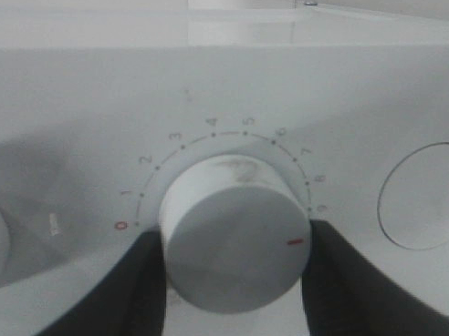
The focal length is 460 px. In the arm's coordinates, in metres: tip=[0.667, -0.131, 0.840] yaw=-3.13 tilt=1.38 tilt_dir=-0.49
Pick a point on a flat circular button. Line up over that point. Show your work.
Flat circular button: at (430, 196)
Where the gripper would land: (243, 293)
Gap right in the image ≈ -0.001 m
Gap up in the image ≈ 0.025 m
Image right, in the arm's axes = (cos(yaw), sin(yaw)) = (cos(-3.13), sin(-3.13)) = (-1.000, -0.012)
Image up, in the arm's axes = (-sin(yaw), cos(yaw)) = (0.012, -1.000)
Move = gap right × image right + gap up × image up = -0.001 × (-1.000, -0.012) + 0.025 × (0.012, -1.000) = (0.001, -0.025) m
Goal = tip + move = (0.667, -0.131) + (0.001, -0.025) = (0.668, -0.156) m
Length of the move = √(0.001² + (-0.025)²) = 0.025 m
Lined up before the move (within 0.02 m)? 0.025 ≥ 0.02, so no
